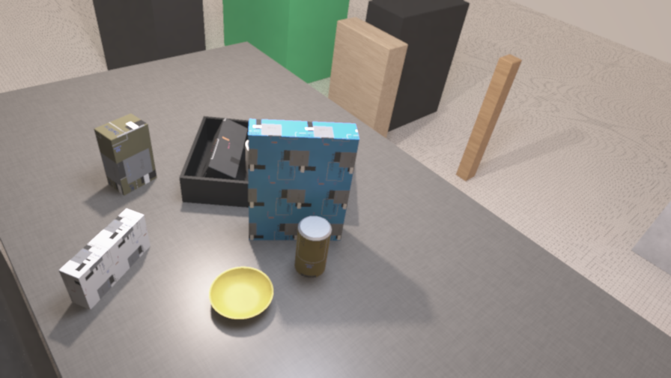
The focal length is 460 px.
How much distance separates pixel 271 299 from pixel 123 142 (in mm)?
476

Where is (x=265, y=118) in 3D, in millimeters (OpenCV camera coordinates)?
(-212, -215, 1388)

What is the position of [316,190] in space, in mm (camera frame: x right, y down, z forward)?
(-39, 4, 934)

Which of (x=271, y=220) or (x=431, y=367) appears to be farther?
(x=271, y=220)

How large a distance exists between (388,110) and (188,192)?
1.441 metres

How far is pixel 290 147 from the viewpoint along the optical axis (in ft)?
2.809

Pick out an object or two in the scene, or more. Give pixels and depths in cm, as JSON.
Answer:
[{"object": "can", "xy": [312, 247], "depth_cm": 88.4}, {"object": "box", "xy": [126, 153], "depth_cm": 101.5}]

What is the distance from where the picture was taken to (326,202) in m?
0.958

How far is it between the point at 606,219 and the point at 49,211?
239.4cm

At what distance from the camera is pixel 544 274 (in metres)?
1.040

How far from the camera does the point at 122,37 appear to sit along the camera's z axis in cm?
239.3

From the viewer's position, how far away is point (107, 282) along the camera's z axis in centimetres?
85.8

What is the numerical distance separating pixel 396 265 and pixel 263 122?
423 millimetres

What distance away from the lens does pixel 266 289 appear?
0.898 metres

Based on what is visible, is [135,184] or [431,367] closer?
[431,367]

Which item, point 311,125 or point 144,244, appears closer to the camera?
point 311,125

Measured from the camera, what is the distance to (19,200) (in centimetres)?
101.6

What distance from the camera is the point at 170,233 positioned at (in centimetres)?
99.6
